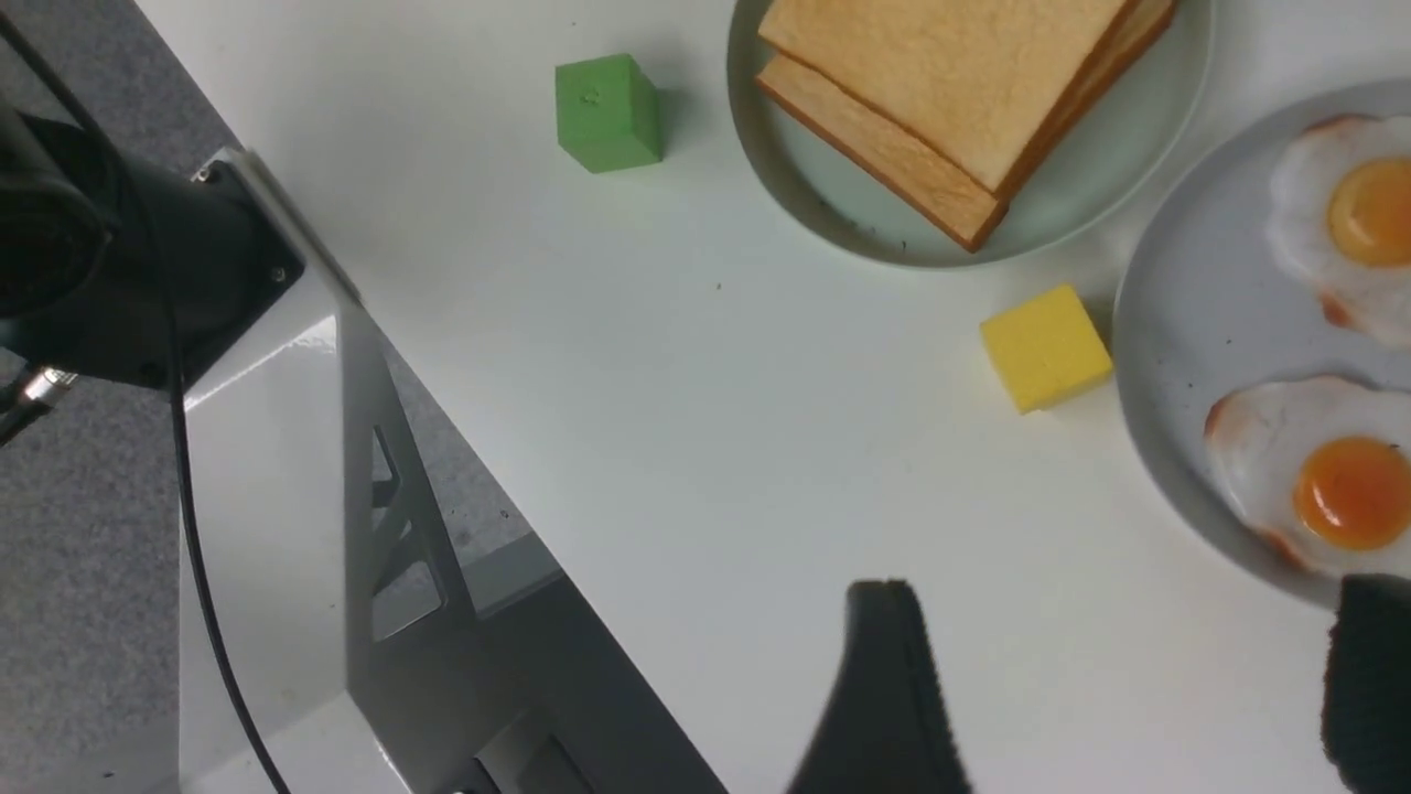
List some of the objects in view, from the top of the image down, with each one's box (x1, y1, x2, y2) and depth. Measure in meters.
- light green plate: [728, 0, 1216, 267], 0.385 m
- toast bread slice: [760, 0, 1139, 196], 0.364 m
- green cube: [556, 54, 663, 173], 0.417 m
- toast bread slice: [756, 55, 1005, 253], 0.390 m
- gray plate: [1113, 79, 1411, 608], 0.370 m
- fried egg: [1265, 116, 1411, 350], 0.354 m
- yellow cube: [980, 285, 1112, 414], 0.354 m
- fried egg: [1205, 376, 1411, 577], 0.347 m

